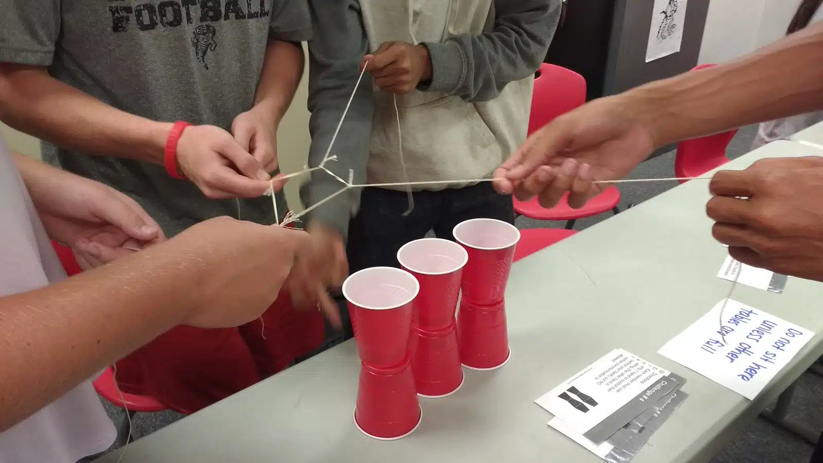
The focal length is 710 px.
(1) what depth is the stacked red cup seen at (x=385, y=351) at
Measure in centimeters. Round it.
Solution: 81cm
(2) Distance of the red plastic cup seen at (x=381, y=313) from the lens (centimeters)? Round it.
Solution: 77cm
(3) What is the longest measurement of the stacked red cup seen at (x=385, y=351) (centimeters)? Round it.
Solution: 20cm
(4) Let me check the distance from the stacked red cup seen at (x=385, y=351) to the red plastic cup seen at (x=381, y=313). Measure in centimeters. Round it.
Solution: 6cm
